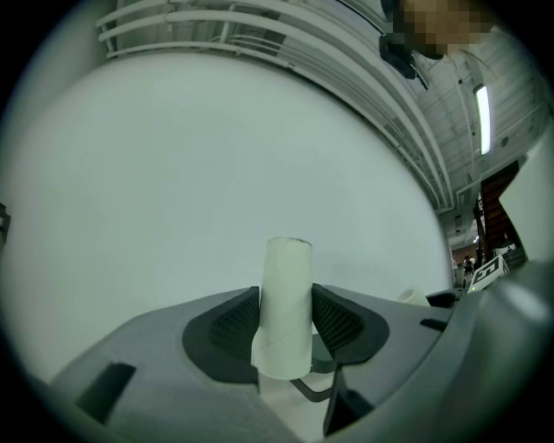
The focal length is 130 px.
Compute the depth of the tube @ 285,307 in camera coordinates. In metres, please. About 0.096 metres from the camera.
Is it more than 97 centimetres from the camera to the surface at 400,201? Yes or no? no
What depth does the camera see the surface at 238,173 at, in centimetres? Roughly 24.4 centimetres from the viewpoint.
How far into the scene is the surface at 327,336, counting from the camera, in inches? It's about 3.1 inches away.
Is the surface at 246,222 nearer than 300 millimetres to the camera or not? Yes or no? yes
